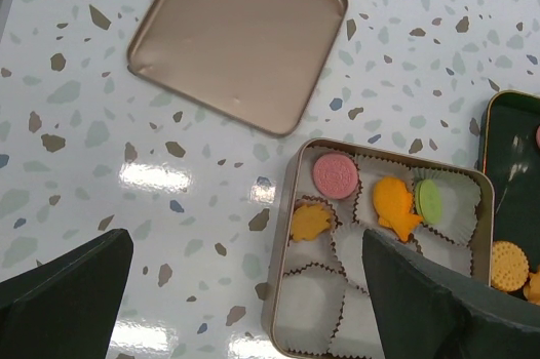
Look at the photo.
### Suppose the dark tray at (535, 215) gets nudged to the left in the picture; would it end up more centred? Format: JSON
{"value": "yes"}

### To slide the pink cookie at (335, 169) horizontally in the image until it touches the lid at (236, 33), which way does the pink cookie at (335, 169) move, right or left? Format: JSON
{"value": "left"}

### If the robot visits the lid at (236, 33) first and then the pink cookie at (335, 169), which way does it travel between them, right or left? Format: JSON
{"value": "right"}

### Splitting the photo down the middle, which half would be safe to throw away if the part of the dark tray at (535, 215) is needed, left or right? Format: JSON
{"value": "left"}

